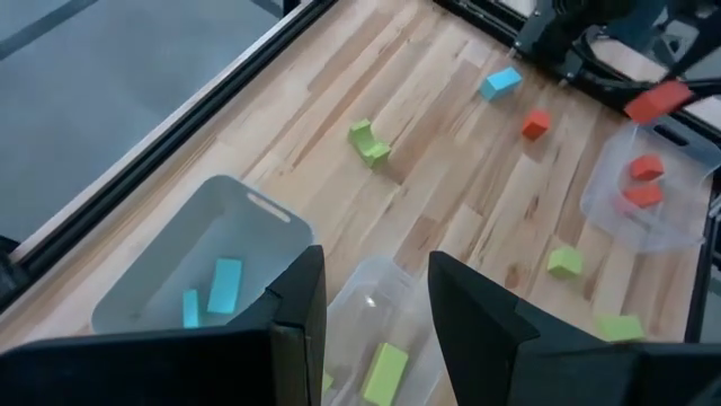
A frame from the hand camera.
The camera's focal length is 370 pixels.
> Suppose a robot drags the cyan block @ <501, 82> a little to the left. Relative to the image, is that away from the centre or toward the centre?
Toward the centre
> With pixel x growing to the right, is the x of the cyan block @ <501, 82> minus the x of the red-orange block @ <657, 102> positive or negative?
Negative
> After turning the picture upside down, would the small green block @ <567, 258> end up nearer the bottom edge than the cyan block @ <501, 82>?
No
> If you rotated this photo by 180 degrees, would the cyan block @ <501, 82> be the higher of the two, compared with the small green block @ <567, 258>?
No
